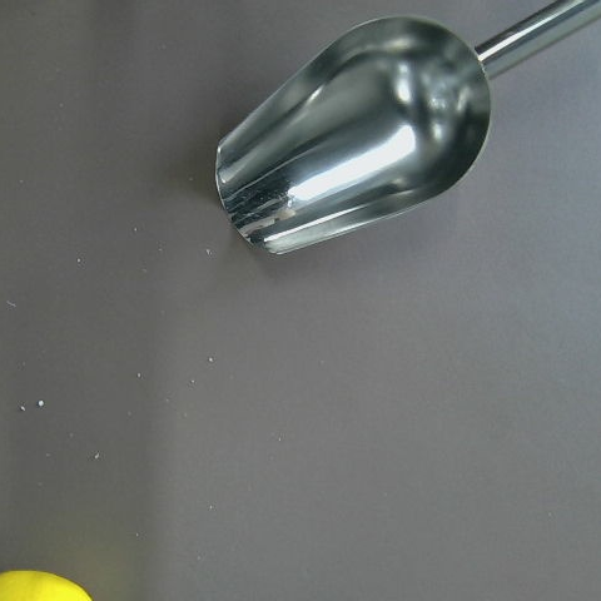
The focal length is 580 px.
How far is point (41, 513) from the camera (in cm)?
34.3
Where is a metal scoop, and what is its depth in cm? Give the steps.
Location: (361, 124)
Endpoints: (357, 26), (472, 165)
Span in the image = sqrt((472 - 357)^2 + (165 - 26)^2) = 180 px
Real span ≈ 9.3 cm
Depth = focal length * real span / span in the image = 580 * 9.3 / 180 = 30.0 cm
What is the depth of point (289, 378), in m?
0.341
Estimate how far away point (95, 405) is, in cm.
34.2
